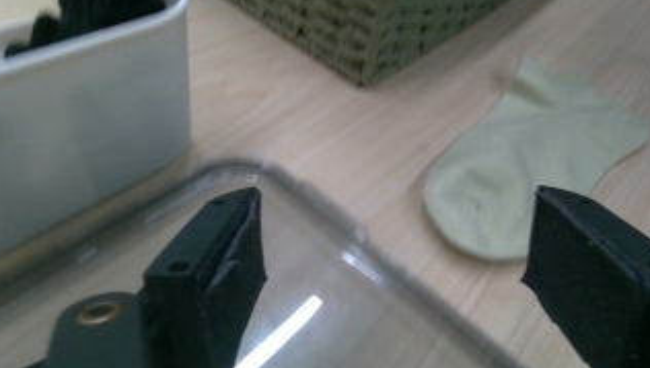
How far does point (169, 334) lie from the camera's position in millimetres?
71

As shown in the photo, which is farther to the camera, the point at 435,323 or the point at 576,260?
the point at 435,323

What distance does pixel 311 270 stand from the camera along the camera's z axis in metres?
0.18

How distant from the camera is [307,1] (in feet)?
0.86

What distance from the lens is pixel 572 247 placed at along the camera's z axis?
0.267 ft

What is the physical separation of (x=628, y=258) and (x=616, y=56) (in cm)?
34.8

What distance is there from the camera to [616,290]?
0.07 meters

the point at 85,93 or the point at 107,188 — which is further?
the point at 107,188

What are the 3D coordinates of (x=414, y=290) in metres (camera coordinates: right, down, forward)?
(0.037, 0.044, 0.182)

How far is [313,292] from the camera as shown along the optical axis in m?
0.18

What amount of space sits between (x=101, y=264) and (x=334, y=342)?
3.65 inches

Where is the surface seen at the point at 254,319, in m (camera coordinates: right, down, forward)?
(-0.026, 0.050, 0.167)

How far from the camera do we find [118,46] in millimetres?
146

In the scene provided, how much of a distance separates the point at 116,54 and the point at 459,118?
0.615ft

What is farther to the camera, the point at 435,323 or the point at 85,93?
the point at 435,323

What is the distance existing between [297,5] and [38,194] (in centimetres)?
17.4

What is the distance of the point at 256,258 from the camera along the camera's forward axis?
0.325 ft

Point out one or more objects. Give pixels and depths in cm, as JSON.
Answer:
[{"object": "flat sock", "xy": [535, 163], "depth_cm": 24.4}]
